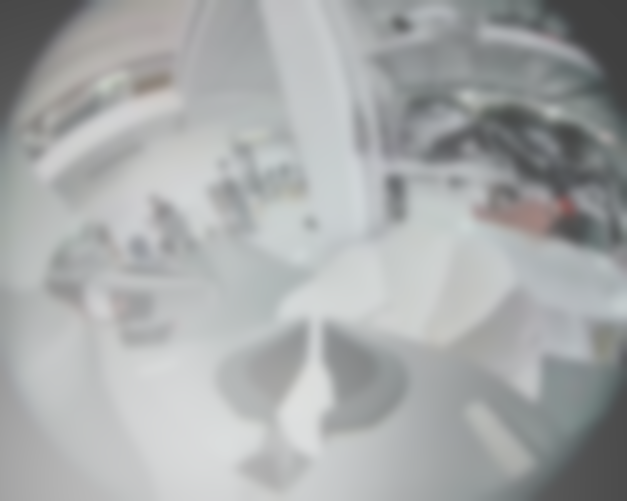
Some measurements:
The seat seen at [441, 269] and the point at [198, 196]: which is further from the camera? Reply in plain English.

The point at [198, 196] is the farther one.

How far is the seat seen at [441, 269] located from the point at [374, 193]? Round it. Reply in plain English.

I get 1 ft.

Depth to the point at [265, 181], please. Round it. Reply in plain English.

15 ft, roughly.

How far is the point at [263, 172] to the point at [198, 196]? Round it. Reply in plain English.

Estimated: 8 ft.

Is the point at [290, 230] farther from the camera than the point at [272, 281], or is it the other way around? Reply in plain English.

Probably the point at [290, 230].

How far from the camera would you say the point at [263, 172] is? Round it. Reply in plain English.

Around 15 ft.

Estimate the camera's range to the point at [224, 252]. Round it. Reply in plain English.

That's 6 ft.

